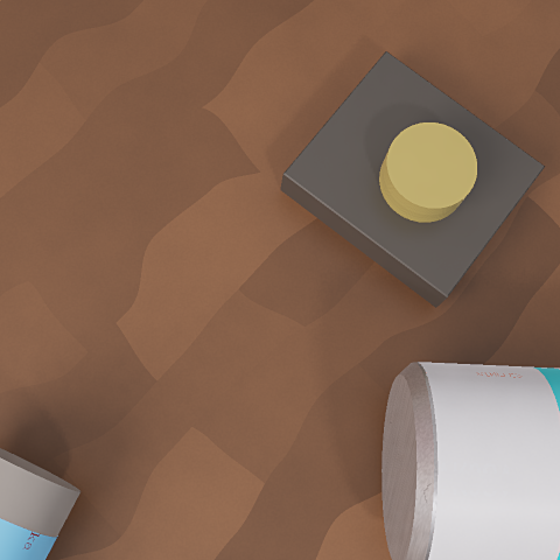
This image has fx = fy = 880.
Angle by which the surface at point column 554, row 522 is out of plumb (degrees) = 64
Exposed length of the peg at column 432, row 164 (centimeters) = 1.5
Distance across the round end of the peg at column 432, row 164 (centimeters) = 3.1
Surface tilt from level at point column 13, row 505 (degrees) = 26
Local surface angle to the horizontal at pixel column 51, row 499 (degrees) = 53
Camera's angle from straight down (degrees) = 14
